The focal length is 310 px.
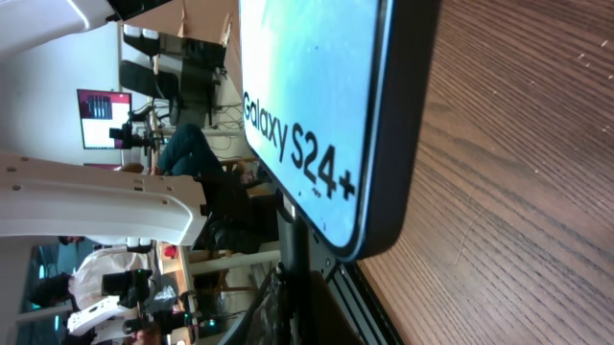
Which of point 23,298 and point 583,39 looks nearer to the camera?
point 583,39

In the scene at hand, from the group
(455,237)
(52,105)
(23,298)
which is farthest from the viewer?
(52,105)

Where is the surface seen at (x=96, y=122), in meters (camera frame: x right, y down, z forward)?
(-1.383, -0.328, 2.054)

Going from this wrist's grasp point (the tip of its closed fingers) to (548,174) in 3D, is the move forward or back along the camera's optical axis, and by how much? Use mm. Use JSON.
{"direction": "forward", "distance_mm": 106}

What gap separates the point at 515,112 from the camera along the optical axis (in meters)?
0.216

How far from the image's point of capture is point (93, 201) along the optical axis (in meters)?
0.263

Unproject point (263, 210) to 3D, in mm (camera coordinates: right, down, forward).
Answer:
(-49, 48, 379)

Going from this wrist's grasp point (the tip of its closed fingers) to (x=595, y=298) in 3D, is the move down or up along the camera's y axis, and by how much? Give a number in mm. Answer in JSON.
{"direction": "down", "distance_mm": 40}

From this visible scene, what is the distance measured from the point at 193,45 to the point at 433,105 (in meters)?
3.380

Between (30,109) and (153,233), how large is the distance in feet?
12.413

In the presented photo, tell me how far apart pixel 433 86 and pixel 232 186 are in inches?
9.68

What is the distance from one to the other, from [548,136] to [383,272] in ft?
0.639

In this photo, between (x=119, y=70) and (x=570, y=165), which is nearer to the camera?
(x=570, y=165)

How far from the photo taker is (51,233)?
255mm

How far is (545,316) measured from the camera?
20.3cm

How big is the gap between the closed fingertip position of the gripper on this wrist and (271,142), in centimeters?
4.9

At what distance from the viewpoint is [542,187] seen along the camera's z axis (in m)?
0.203

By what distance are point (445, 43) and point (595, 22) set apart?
0.097 metres

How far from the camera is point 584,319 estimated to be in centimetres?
18.6

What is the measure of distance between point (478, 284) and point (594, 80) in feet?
0.515

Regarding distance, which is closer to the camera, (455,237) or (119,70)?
(455,237)

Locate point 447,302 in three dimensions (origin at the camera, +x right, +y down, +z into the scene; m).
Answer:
(0.122, 0.112, 0.263)

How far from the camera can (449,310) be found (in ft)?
0.857

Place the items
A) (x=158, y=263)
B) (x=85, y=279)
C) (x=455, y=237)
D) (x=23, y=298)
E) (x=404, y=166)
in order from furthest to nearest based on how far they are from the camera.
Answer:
(x=23, y=298) > (x=85, y=279) > (x=158, y=263) > (x=455, y=237) > (x=404, y=166)

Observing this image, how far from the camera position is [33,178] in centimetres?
24.2

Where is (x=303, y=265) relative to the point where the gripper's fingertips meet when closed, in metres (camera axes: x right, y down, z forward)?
(0.000, -0.009, -0.009)

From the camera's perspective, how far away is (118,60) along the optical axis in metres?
3.256
